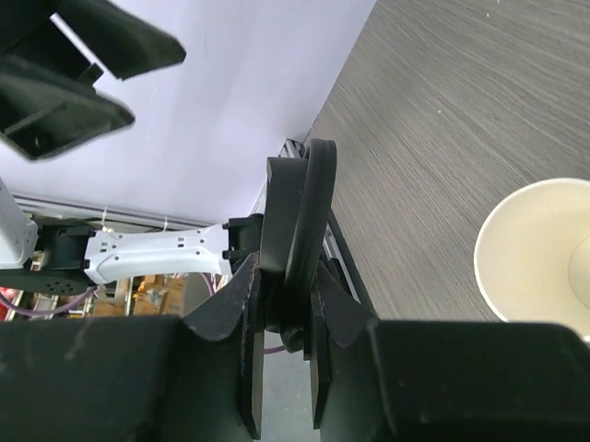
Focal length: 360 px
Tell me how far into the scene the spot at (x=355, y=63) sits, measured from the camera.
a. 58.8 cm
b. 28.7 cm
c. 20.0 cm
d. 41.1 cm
a. 58.8 cm
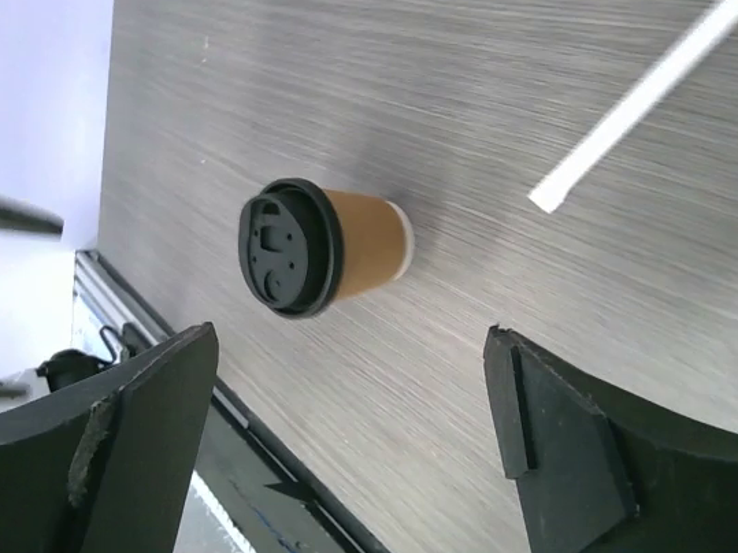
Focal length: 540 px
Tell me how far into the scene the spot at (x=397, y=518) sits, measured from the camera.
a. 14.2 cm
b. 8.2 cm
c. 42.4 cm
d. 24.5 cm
c. 42.4 cm
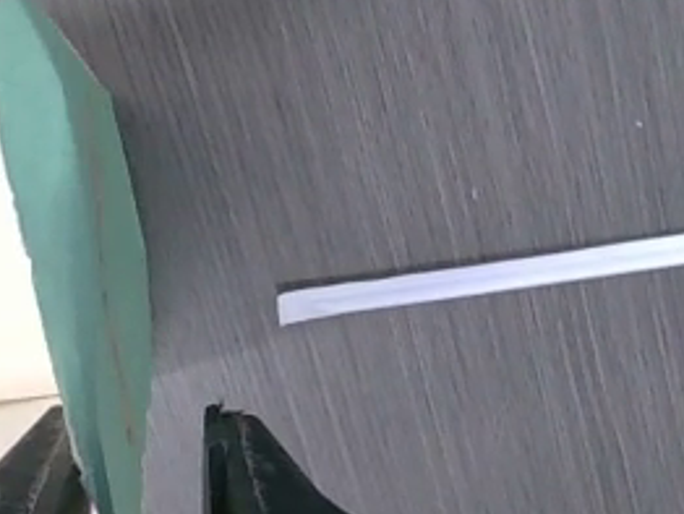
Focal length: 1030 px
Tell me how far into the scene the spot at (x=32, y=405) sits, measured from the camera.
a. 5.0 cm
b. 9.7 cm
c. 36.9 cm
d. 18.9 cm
c. 36.9 cm
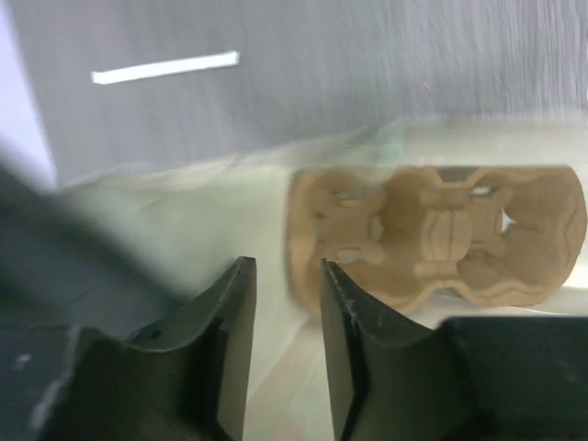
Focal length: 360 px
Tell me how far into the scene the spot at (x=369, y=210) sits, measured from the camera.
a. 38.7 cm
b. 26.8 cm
b. 26.8 cm
